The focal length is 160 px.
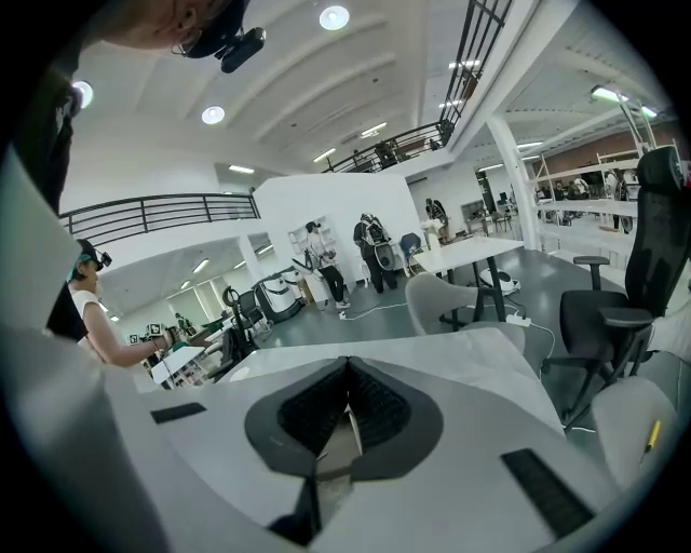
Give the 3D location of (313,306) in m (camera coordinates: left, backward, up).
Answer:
(0.824, -3.765, -0.679)

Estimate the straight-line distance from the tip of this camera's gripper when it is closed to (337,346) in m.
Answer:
0.569

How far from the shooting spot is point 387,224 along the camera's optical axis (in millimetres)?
3435

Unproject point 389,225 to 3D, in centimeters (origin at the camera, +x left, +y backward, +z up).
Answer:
(-89.2, -343.0, 114.9)

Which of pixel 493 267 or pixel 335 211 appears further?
pixel 335 211

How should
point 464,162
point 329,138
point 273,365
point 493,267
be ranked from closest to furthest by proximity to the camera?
1. point 273,365
2. point 493,267
3. point 464,162
4. point 329,138

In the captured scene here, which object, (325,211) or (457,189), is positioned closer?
(325,211)

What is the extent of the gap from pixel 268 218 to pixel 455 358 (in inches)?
195.27

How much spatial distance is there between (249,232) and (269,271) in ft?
9.816

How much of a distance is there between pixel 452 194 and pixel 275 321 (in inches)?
264.12

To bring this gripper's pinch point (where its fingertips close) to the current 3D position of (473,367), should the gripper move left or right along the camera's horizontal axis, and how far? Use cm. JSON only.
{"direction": "right", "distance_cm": 29.9}

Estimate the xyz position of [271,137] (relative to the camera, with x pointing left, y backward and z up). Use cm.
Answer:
(292.7, -472.6, 531.8)

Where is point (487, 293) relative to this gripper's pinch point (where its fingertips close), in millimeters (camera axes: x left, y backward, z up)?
(-750, -610, -31)

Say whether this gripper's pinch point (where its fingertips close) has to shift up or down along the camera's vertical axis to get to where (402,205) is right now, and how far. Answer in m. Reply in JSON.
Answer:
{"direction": "up", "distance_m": 1.601}

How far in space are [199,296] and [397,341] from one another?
27.752 ft

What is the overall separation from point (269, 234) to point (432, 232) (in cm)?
442.0

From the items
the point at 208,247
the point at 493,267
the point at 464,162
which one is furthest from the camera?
the point at 464,162

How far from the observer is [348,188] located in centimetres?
338.7

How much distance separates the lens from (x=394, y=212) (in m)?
3.327

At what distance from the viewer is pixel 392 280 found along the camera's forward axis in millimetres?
2881

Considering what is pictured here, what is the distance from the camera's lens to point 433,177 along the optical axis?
4.731m

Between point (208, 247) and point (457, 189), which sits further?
point (457, 189)

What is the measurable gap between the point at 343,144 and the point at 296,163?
238.1 centimetres

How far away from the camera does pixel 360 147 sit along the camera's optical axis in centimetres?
656.9

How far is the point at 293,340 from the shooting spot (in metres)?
2.469

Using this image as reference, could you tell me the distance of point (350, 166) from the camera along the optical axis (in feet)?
16.501

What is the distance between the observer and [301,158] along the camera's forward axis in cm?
671.3
